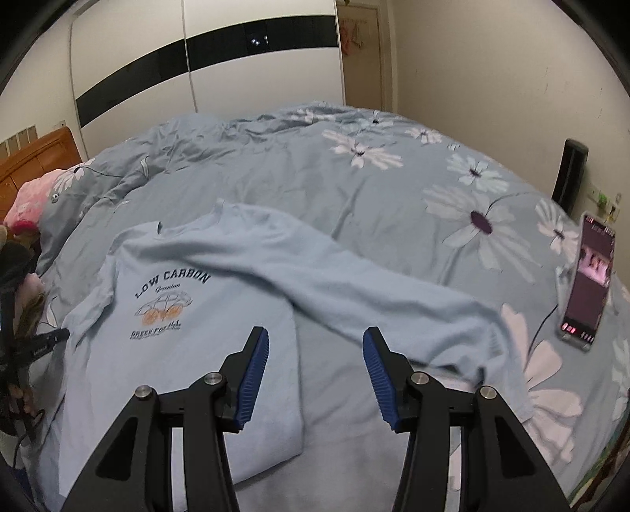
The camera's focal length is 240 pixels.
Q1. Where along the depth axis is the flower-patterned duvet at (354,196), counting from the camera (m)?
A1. Approx. 0.384 meters

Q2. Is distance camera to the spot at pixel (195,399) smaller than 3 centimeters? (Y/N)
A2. N

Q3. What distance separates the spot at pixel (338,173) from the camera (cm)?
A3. Approx. 44.5 centimeters

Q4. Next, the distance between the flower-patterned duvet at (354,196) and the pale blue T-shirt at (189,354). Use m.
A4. Approx. 0.332 meters

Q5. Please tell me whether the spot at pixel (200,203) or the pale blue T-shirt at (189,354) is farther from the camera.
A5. The spot at pixel (200,203)

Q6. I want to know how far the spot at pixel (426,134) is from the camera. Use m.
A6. Approx. 0.699 meters

